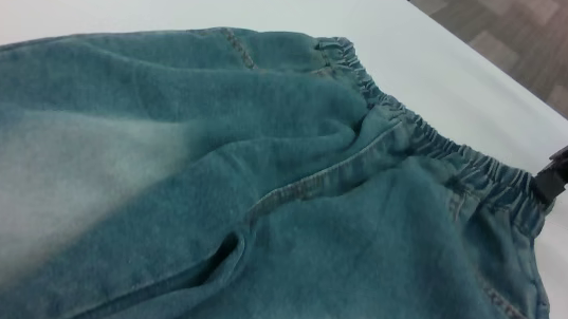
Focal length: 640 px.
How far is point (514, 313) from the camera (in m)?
0.41
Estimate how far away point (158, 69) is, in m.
0.41
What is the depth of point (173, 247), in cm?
30.8
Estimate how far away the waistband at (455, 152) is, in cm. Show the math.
Actual size ≈ 21.7 cm
Edge pixels: (321, 53), (543, 217)
Size in pixels = √((543 - 321)² + (217 - 53)²) = 276 px
Distance = focal length × actual size / size in pixels = 640 × 21.7 / 276 = 50.3 cm
